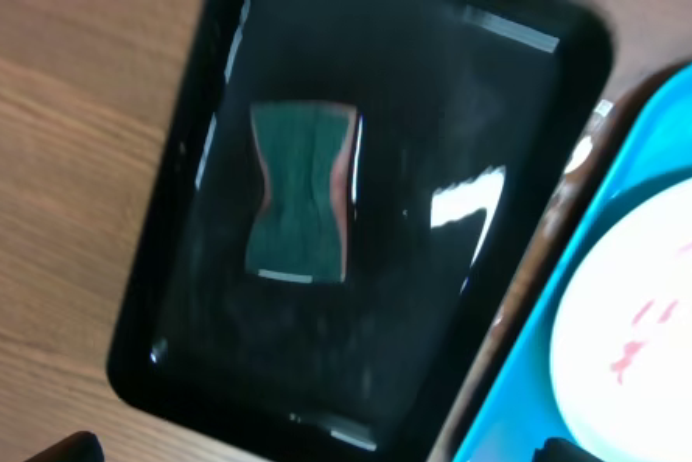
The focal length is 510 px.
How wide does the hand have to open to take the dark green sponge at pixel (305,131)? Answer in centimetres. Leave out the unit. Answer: 4.3
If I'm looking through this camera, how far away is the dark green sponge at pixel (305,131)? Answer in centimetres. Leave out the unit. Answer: 25.2
